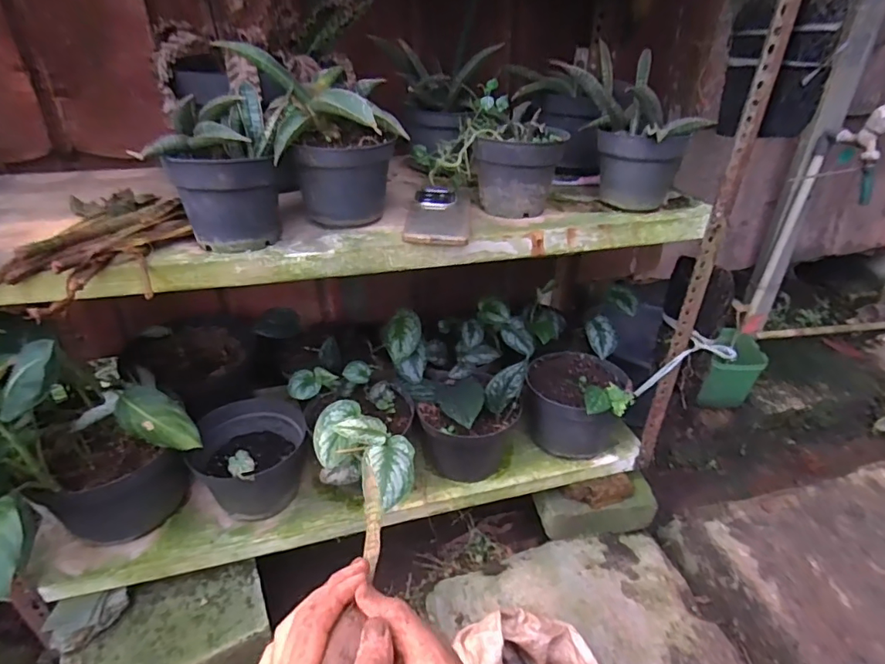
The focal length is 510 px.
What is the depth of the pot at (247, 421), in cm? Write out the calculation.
Endpoints: (246, 399), (246, 520)
Actual size ≈ 19.6 cm
Size in the image = 520 − 399 = 121 px
Distance = focal length × actual size / size in the image = 510 × 19.6 / 121 = 82.6 cm
